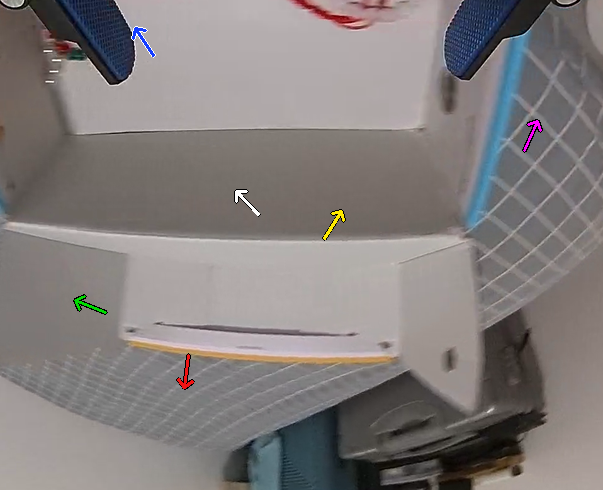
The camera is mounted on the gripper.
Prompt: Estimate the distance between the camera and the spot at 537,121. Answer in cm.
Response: ~29.0 cm

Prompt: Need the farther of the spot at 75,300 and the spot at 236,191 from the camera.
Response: The spot at 75,300

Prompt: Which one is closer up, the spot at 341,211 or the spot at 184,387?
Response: The spot at 341,211

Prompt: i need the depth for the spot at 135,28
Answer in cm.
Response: ~23.9 cm

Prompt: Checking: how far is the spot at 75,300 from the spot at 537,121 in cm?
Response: ~48.2 cm

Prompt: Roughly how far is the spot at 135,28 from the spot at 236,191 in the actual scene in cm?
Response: ~15.0 cm

